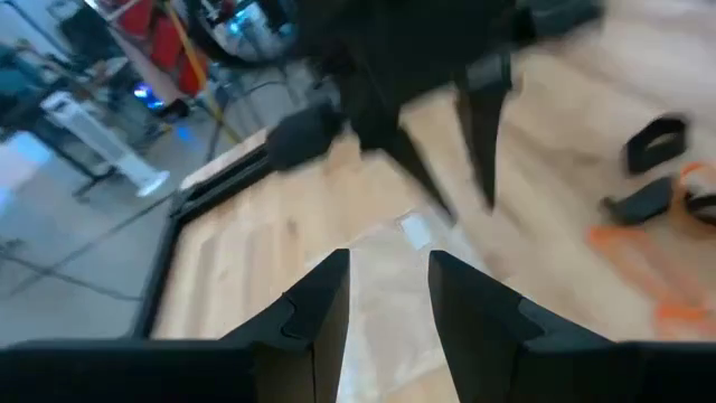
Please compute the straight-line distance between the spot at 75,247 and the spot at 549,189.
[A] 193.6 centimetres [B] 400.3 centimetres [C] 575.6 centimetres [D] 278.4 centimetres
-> [B]
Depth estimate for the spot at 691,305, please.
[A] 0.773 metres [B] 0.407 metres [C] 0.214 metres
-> [C]
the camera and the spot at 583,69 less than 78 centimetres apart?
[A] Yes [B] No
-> [A]
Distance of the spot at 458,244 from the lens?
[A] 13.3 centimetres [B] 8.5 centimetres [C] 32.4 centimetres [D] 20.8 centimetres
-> [C]
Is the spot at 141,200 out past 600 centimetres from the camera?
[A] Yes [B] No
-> [B]
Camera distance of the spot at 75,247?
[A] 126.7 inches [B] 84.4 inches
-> [A]
